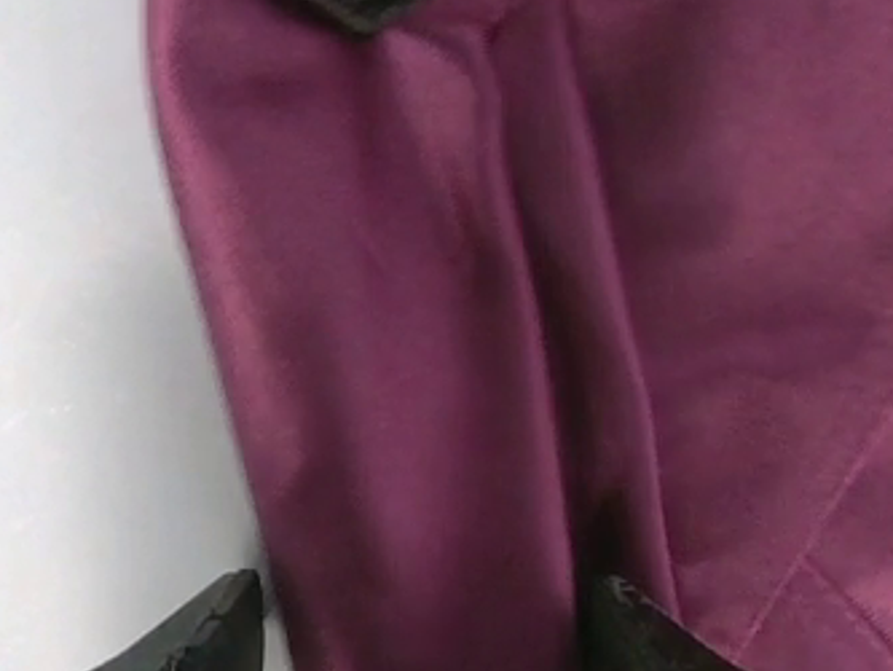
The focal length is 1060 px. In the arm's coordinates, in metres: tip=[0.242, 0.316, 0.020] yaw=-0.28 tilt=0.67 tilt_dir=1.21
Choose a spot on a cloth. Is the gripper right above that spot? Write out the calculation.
Cloth: pixel (776, 256)
Where the gripper would land: (407, 587)
Offset right in the image ≈ 0.052 m
Offset up in the image ≈ 0.045 m
Image right, in the arm's axes = (cos(yaw), sin(yaw)) = (cos(-0.28), sin(-0.28)) = (0.961, -0.276)
Image up, in the arm's axes = (-sin(yaw), cos(yaw)) = (0.276, 0.961)
Move = offset right · image right + offset up · image up = 0.052 · (0.961, -0.276) + 0.045 · (0.276, 0.961) = (0.062, 0.029) m
Target = tip + move = (0.242, 0.316) + (0.062, 0.029) = (0.304, 0.345) m
Length of the move = √(0.062² + 0.029²) = 0.068 m
Lined up (within 0.02 m)? 0.068 ≥ 0.02, so no
